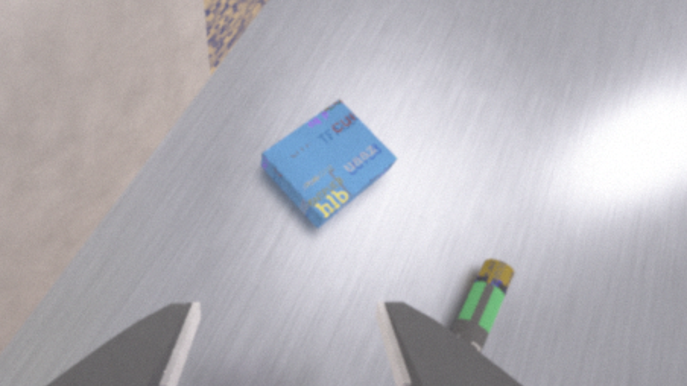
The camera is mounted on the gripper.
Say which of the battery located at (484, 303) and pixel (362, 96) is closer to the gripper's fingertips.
The closer one is the battery located at (484, 303).
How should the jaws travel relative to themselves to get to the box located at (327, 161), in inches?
Shift 0.9 inches to the right, 0.0 inches up and 7.0 inches forward.
